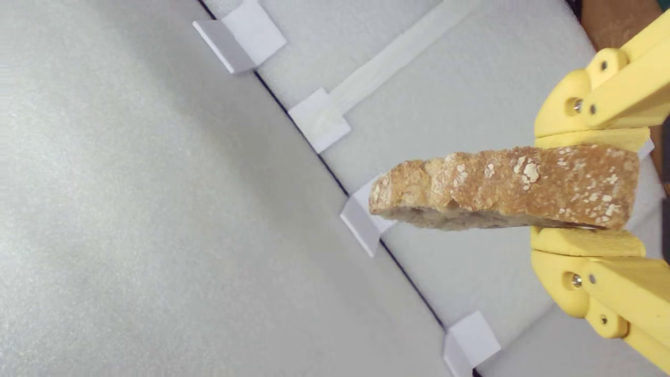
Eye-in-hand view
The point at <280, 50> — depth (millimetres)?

Close to 512 millimetres.

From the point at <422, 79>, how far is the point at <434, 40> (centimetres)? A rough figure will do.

It's about 6 centimetres.

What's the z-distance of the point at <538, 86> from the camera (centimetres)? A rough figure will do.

Looks like 58 centimetres.

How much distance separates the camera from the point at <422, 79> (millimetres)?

Somewhere near 545 millimetres.

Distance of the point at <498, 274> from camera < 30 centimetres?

No.

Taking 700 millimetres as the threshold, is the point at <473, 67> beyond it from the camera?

No.

